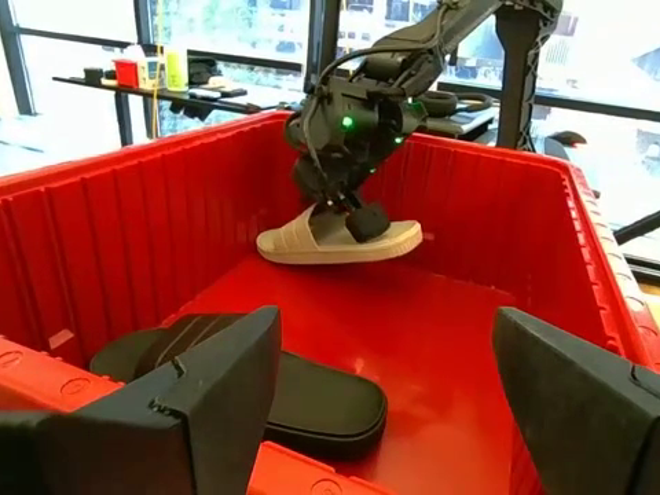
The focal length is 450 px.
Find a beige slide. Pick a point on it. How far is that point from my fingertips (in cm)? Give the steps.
Where the fingertips would meet: pixel (389, 330), depth ≈ 11.0 cm
Beige slide: pixel (311, 241), depth ≈ 59.2 cm
Forward = object depth - fingertip depth = 59.2 - 11.0 = 48.2 cm
Right of the fingertips ≈ -5.8 cm
Down from the fingertips ≈ -3.4 cm
Straight-line distance = √(forward² + right² + down²) = √(48.2² + (-5.8)² + (-3.4)²) = 48.7 cm
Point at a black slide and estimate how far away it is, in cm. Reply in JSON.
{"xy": [326, 420], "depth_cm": 35.6}
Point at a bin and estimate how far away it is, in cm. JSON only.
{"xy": [66, 253], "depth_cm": 34.5}
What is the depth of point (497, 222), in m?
0.611
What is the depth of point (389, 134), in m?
0.509
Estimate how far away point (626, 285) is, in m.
0.280
